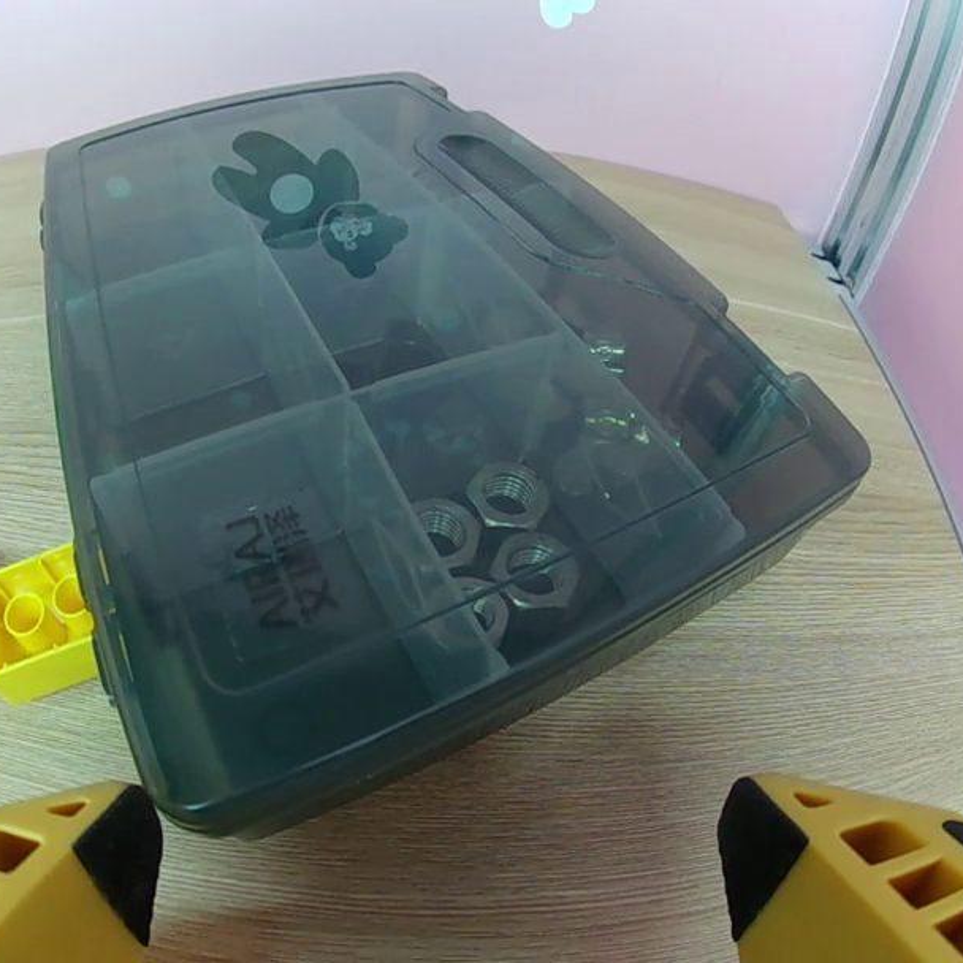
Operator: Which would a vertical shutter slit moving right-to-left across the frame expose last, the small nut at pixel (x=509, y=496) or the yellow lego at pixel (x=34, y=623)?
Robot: the yellow lego
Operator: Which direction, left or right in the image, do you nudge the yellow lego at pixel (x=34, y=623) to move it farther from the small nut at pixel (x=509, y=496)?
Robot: left
